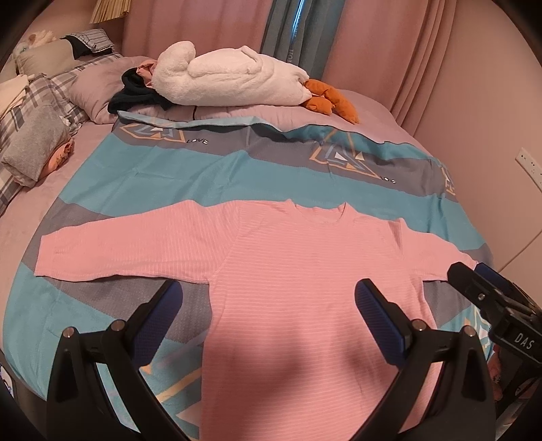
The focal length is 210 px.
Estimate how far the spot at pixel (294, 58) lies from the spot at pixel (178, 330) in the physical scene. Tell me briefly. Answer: The distance is about 1.375m.
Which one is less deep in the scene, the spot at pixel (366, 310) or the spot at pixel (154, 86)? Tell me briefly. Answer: Looks like the spot at pixel (366, 310).
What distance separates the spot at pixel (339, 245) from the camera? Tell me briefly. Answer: It's roughly 0.348m from the lens.
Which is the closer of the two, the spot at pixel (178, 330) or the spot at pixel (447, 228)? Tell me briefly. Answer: The spot at pixel (178, 330) is in front.
